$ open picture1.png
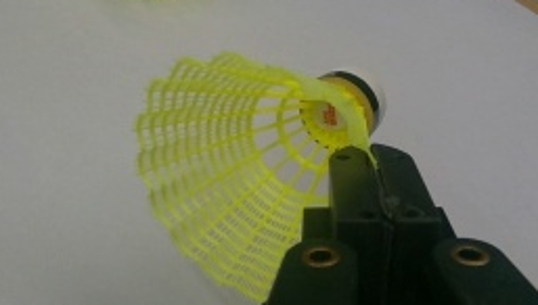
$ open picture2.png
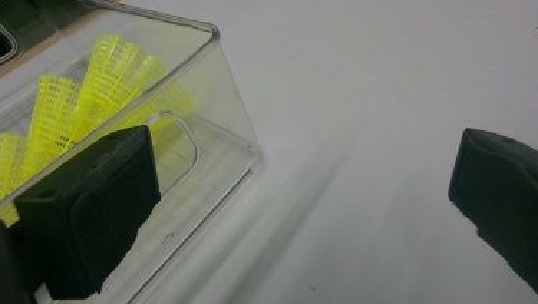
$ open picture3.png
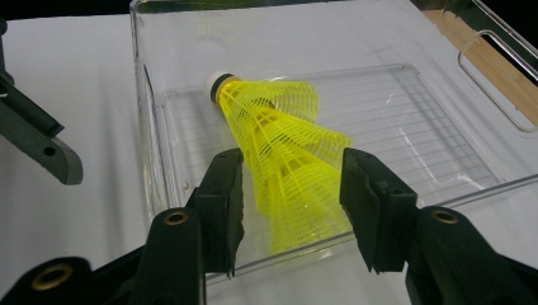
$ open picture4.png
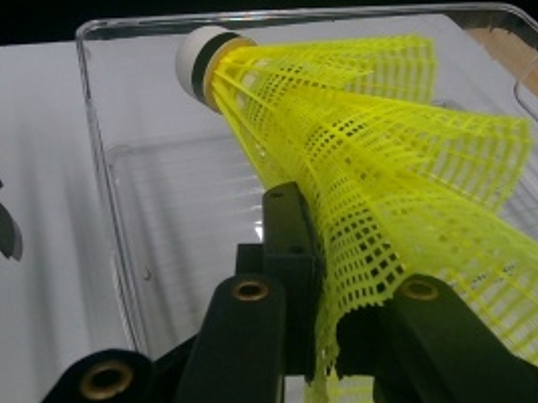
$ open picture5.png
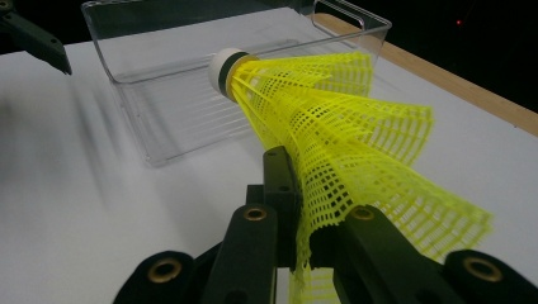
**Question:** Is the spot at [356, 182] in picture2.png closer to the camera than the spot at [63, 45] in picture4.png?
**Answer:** yes

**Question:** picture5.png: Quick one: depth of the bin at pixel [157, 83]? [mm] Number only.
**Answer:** 176

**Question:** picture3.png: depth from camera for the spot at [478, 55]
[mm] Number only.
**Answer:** 327

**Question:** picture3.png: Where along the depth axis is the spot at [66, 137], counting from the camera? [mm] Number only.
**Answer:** 185

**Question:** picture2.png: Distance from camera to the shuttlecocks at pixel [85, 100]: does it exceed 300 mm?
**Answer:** no

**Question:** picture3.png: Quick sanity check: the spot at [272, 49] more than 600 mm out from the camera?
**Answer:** no

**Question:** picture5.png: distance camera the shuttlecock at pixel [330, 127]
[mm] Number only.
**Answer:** 96

